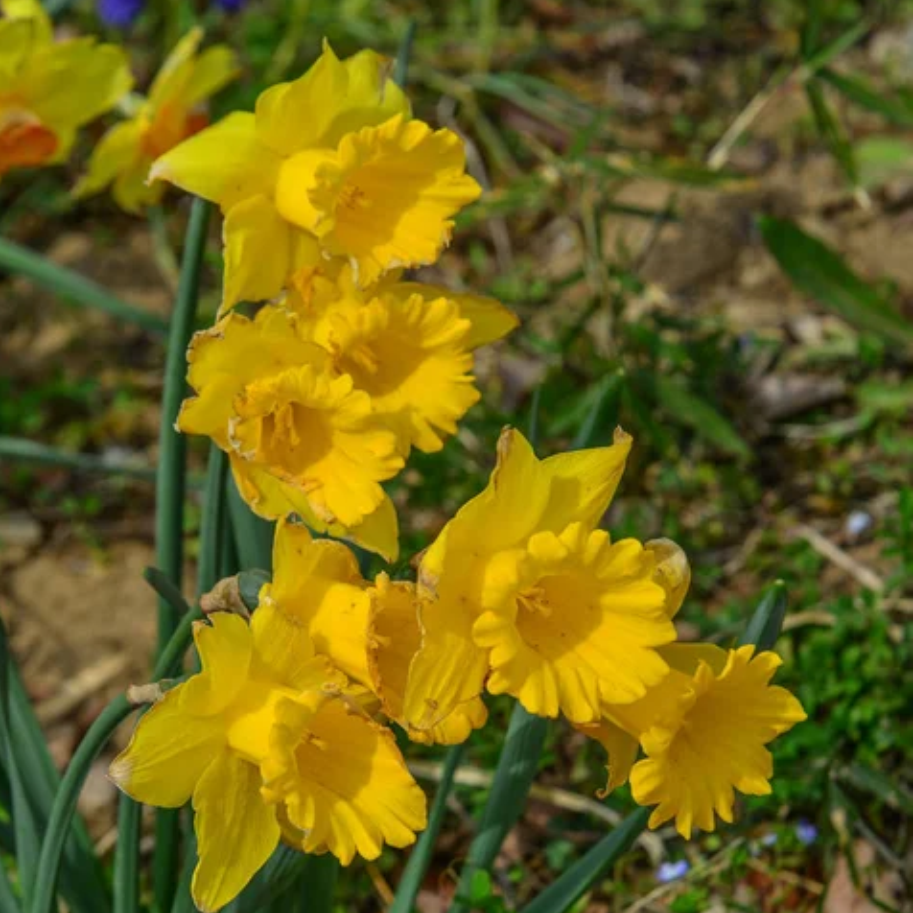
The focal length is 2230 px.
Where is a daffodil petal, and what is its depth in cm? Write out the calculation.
Pixel: (231, 831)
Edges: (215, 912), (238, 756)
Span in pixels = √((238 − 215)² + (912 − 756)²) = 158 px
Actual span ≈ 4.2 cm
Depth = focal length × actual span ÷ span in pixels = 2230 × 4.2 ÷ 158 = 59.3 cm
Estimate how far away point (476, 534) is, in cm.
57.7
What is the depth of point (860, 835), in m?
0.883
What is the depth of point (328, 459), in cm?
62.1
